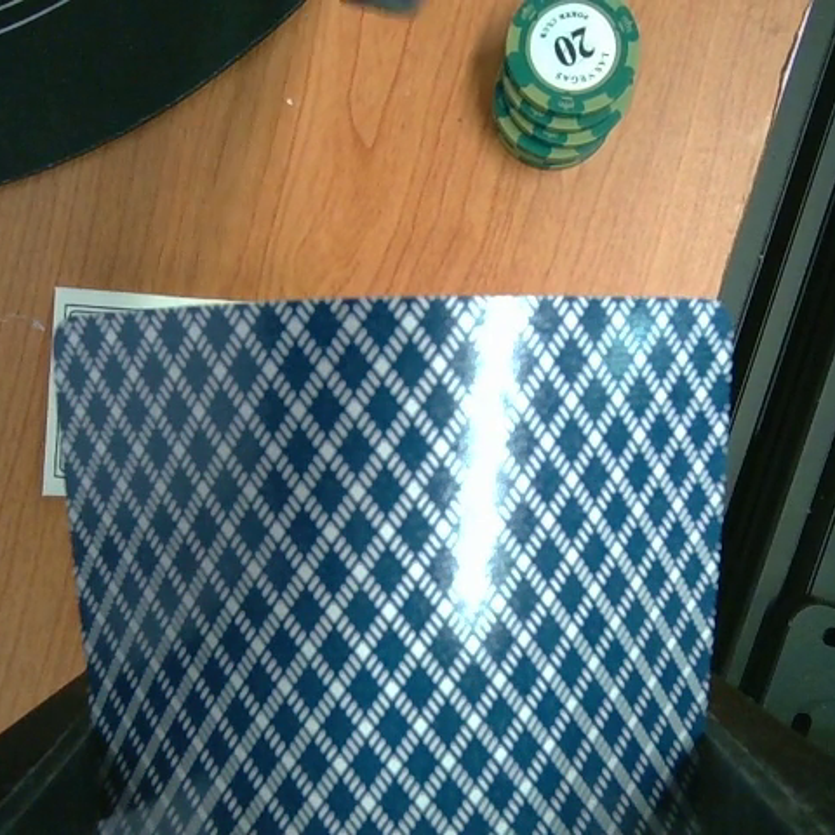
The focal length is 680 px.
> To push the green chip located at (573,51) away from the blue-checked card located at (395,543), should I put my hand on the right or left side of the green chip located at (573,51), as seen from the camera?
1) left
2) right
1
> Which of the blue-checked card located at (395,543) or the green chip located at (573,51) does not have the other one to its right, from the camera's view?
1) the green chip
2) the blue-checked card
1
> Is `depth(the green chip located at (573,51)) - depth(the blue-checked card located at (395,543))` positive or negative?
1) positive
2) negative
1
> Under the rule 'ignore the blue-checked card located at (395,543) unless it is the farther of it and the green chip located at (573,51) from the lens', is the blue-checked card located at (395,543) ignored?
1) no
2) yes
2
